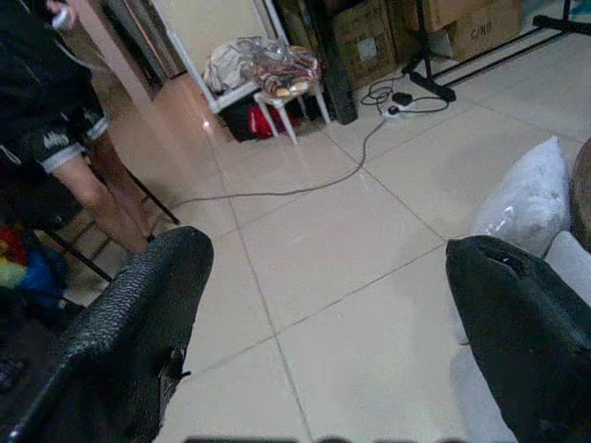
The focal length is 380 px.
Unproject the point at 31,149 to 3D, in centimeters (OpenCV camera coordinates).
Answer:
(-77.9, -20.6, 108.9)

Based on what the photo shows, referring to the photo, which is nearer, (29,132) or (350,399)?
(350,399)

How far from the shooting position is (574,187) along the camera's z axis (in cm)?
63.5

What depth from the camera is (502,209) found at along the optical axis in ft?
2.174

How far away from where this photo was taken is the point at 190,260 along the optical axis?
0.273 feet

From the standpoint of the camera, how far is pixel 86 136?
1.258 meters

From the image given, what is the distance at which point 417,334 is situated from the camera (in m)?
0.916

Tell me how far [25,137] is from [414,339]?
1.206 meters

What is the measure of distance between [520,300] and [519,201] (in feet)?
2.167

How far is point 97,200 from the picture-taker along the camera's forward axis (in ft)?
3.851

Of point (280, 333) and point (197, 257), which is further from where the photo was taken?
point (280, 333)

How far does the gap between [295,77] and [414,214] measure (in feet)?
2.848

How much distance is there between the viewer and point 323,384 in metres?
0.918

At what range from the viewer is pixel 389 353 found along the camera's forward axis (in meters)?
0.907

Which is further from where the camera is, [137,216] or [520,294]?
[137,216]

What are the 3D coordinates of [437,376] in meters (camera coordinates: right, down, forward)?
(0.307, 0.349, 0.832)

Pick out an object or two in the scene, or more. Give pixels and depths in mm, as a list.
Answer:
- pillow (530, 198): 631 mm

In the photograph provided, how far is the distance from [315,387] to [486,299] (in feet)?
3.039
